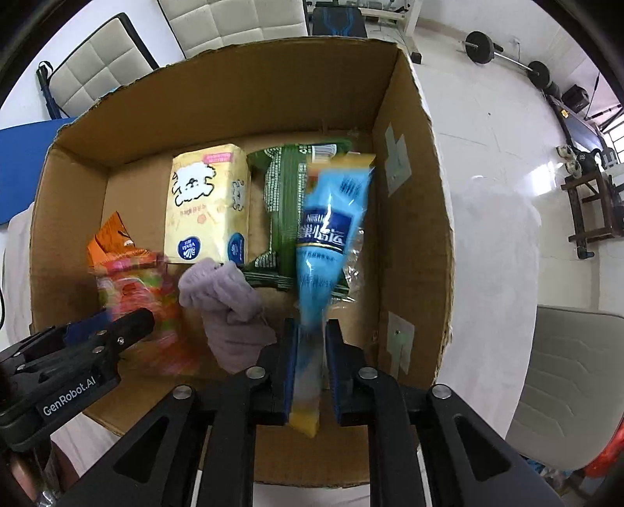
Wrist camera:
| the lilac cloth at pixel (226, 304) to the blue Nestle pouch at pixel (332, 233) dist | 0.07 metres |
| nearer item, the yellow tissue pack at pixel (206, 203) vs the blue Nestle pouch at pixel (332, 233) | the blue Nestle pouch |
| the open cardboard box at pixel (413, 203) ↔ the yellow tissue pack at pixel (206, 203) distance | 0.13 metres |
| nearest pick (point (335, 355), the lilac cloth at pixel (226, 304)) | point (335, 355) |
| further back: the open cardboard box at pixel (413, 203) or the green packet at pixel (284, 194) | the green packet |
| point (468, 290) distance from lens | 0.19 metres |
